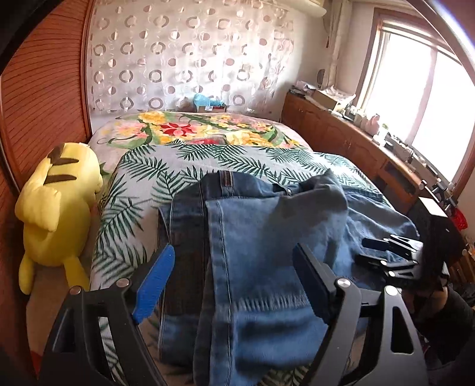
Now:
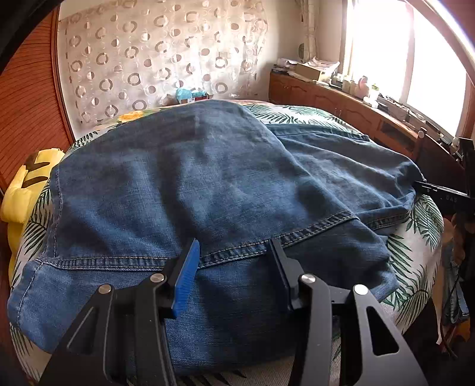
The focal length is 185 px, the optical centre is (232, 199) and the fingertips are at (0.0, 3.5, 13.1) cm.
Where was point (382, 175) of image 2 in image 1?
[390, 234]
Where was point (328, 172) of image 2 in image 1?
[359, 232]
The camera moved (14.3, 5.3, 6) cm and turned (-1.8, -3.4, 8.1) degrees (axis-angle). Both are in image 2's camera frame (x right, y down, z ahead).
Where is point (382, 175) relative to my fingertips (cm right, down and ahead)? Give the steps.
In image 1: (390, 234)
Lens distortion: too large to triangulate
Depth ≈ 19.3 cm
Right of the camera ≈ 20.9 cm
Down from the camera ≈ -3.3 cm
From the fingertips = (right, down, depth) - fingertips = (20.9, -3.3, 19.3) - (0.0, 3.5, 13.1) = (20.9, -6.8, 6.2) cm
Between the fingers? no
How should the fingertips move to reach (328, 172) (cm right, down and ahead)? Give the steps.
In image 1: (359, 232)
Lens distortion: too large to triangulate
Depth ≈ 19.3 cm
Right of the camera ≈ 11.2 cm
Down from the camera ≈ -3.1 cm
From the fingertips = (right, down, depth) - fingertips = (11.2, -3.1, 19.3) - (0.0, 3.5, 13.1) = (11.2, -6.6, 6.2) cm
Between the fingers? no
